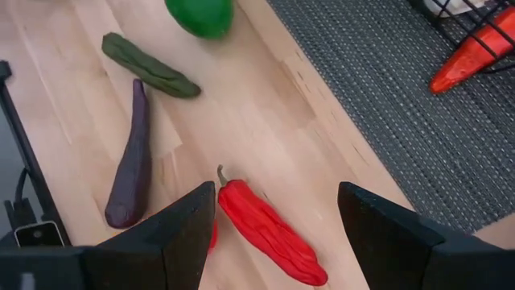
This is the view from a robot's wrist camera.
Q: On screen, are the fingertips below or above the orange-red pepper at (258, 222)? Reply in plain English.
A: In the frame, the fingertips are above the orange-red pepper at (258, 222).
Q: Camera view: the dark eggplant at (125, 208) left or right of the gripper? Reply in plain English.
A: Aligning the TCP with the dark eggplant at (125, 208) requires a shift to the left.
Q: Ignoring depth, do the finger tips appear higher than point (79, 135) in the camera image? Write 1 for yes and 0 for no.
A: 0.
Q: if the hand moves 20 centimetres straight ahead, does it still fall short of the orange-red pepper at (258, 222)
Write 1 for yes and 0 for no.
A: 0
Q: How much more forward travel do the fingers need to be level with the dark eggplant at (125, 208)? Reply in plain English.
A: The fingertips would draw level with the dark eggplant at (125, 208) after a forward move of 134 millimetres.
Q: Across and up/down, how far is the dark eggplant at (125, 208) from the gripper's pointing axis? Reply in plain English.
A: The sideways and vertical offset from the gripper's axis to the dark eggplant at (125, 208) is 146 millimetres to the left and 99 millimetres down.
